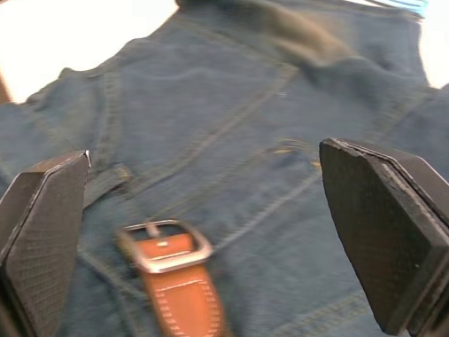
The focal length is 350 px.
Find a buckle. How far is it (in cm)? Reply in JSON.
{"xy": [162, 264], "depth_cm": 16.2}
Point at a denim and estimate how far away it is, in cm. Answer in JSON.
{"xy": [203, 122], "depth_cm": 27.8}
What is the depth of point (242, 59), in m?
0.341
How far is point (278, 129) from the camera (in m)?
0.270
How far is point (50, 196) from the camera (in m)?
0.074
